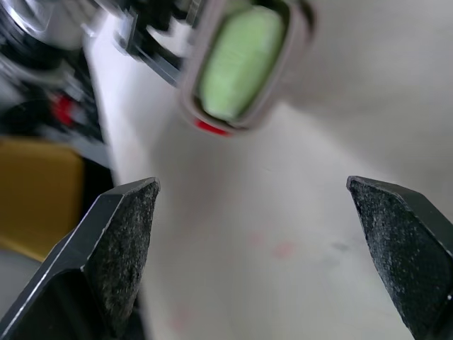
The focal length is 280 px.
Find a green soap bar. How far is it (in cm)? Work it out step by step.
Pixel: (243, 57)
Endpoints: (212, 50), (267, 74)
Apparent size = sqrt((267 - 212)^2 + (74 - 50)^2) = 60 px
Actual size: about 2.4 cm
Distance from the camera = focal length * actual size / apparent size = 280 * 2.4 / 60 = 11.2 cm
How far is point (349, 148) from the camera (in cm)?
12.4
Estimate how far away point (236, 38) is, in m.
0.105
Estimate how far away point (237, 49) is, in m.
0.105
